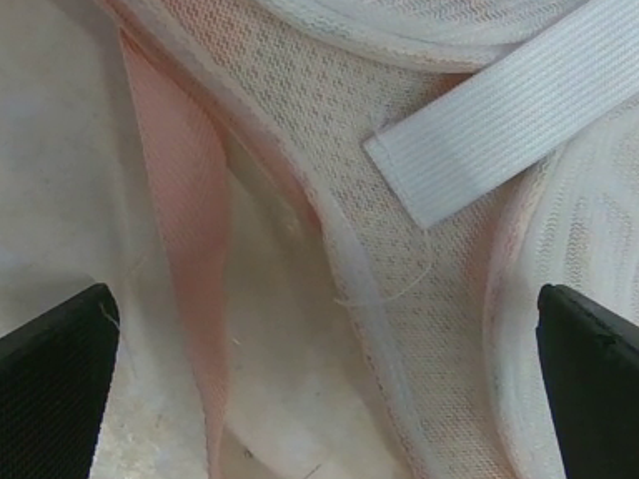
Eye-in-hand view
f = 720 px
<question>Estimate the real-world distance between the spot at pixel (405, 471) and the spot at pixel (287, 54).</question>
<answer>10.7 cm</answer>
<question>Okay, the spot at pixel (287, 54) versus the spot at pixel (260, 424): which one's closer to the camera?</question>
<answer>the spot at pixel (287, 54)</answer>
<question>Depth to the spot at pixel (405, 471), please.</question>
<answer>18.1 cm</answer>
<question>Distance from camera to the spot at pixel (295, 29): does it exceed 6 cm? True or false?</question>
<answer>true</answer>
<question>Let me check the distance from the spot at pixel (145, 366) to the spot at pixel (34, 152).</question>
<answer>5.2 cm</answer>
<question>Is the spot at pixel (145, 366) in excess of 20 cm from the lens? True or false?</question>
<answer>false</answer>
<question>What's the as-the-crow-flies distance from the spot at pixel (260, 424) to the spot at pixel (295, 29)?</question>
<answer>9.0 cm</answer>
